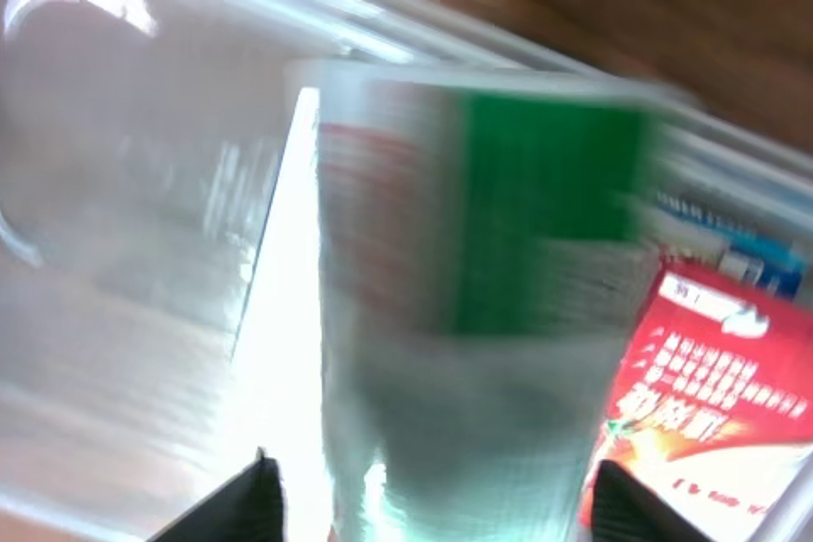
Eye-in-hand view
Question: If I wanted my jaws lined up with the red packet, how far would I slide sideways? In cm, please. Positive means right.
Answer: 8.2

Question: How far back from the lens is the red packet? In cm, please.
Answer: 14.6

